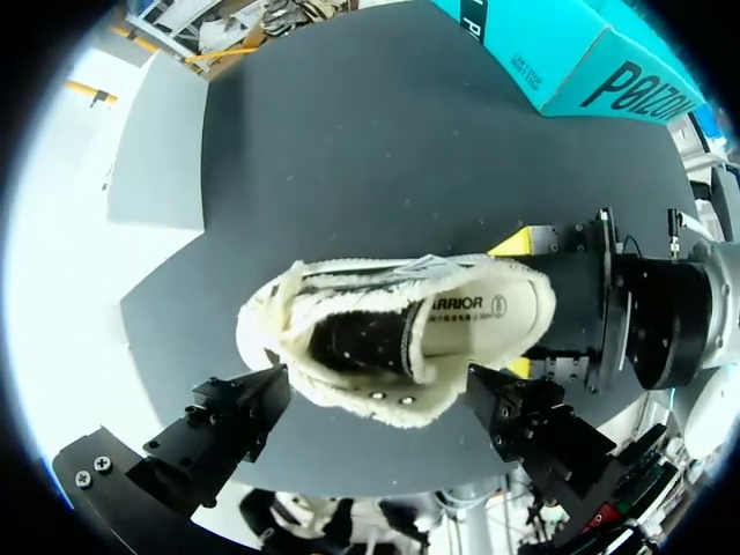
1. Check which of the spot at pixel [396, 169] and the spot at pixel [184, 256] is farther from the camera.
The spot at pixel [184, 256].
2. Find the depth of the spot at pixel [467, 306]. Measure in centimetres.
17.9 centimeters.
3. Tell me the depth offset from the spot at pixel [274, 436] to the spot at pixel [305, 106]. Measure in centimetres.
-3.8 centimeters.
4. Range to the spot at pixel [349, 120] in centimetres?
20.5 centimeters.
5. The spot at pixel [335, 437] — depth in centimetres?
23.3 centimeters.
